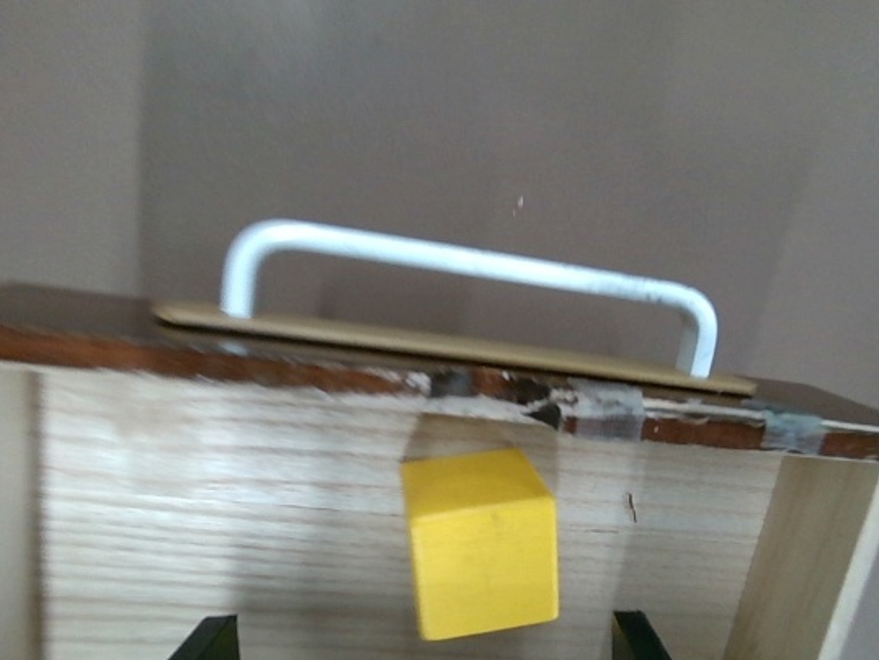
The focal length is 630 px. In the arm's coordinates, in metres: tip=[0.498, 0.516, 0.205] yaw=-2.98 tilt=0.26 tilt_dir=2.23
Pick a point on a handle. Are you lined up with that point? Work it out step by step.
Handle: pixel (466, 268)
Going straight down, the gripper lands at: (419, 549)
Error right in the picture ≈ 0.019 m
Error up in the picture ≈ 0.082 m
Picture right, in the arm's axes = (cos(yaw), sin(yaw)) = (cos(-2.98), sin(-2.98)) = (-0.987, -0.161)
Picture up, in the arm's axes = (-sin(yaw), cos(yaw)) = (0.161, -0.987)
Move = error right * picture right + error up * picture up = 0.019 * (-0.987, -0.161) + 0.082 * (0.161, -0.987) = (-0.006, -0.084) m
Target = tip + move = (0.498, 0.516) + (-0.006, -0.084) = (0.492, 0.432) m
Distance to move = sqrt((-0.006)^2 + (-0.084)^2) = 0.084 m
Lined up (within 0.02 m)? 0.084 >= 0.02, so no
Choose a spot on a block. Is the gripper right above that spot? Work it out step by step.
Block: pixel (482, 543)
Going straight down, the gripper lands at: (419, 549)
Error right in the picture ≈ 0.020 m
Error up in the picture ≈ 0.001 m
Picture right, in the arm's axes = (cos(yaw), sin(yaw)) = (cos(-2.98), sin(-2.98)) = (-0.987, -0.161)
Picture up, in the arm's axes = (-sin(yaw), cos(yaw)) = (0.161, -0.987)
Move = error right * picture right + error up * picture up = 0.020 * (-0.987, -0.161) + 0.001 * (0.161, -0.987) = (-0.020, -0.004) m
Target = tip + move = (0.498, 0.516) + (-0.020, -0.004) = (0.478, 0.512) m
Distance to move = sqrt((-0.020)^2 + (-0.004)^2) = 0.02040 m
Lined up (within 0.02 m)? 0.02040 >= 0.02, so no
